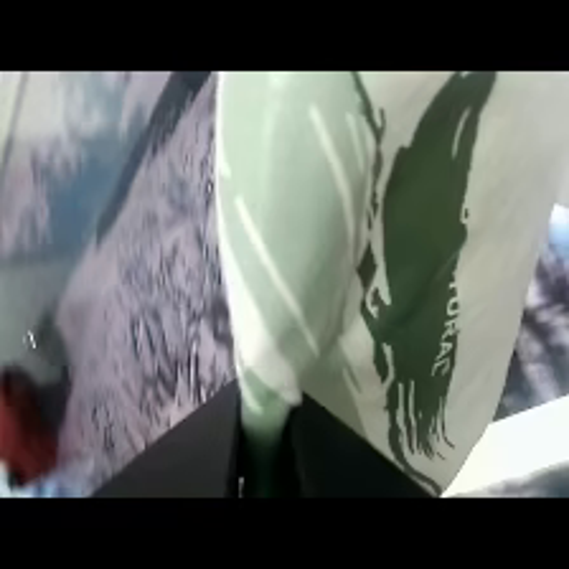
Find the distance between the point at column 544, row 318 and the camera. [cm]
36.9 centimeters
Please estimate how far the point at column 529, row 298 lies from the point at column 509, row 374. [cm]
5.6 centimeters
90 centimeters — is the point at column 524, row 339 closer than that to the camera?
Yes
